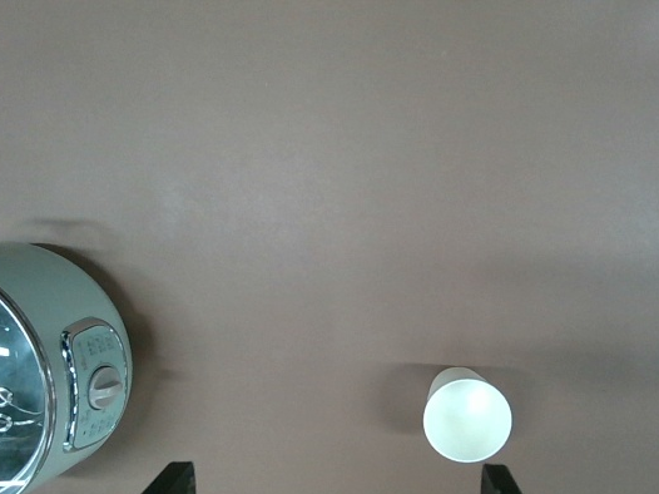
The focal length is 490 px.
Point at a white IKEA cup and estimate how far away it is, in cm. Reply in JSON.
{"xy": [469, 414], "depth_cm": 42.4}
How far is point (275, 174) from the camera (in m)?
0.493
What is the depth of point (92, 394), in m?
0.432
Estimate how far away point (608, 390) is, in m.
0.498
